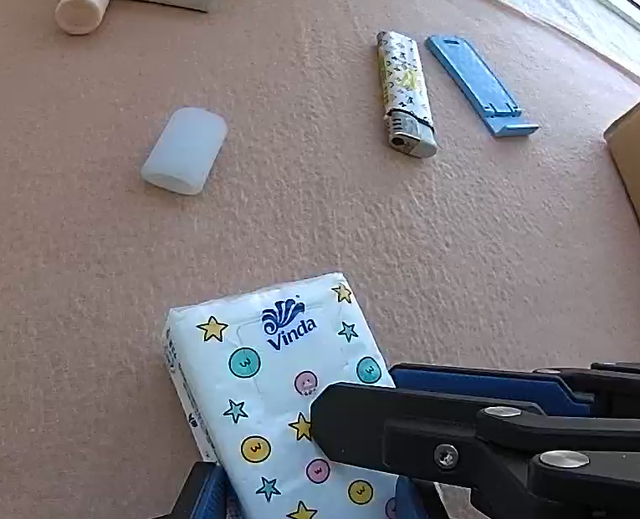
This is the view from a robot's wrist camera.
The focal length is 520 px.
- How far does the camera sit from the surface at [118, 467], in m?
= 0.122
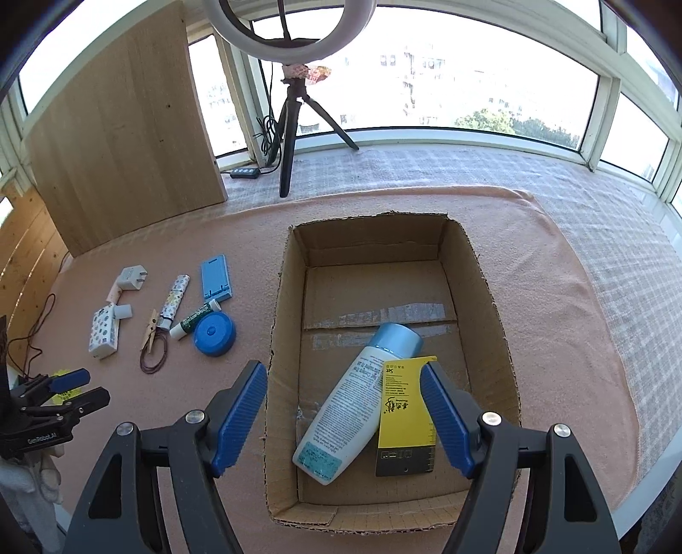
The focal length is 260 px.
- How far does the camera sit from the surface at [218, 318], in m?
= 0.261
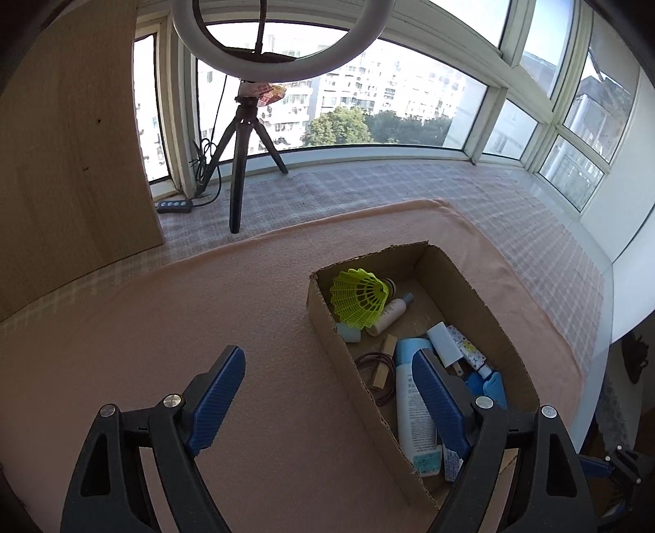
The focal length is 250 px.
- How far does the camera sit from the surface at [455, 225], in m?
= 0.439
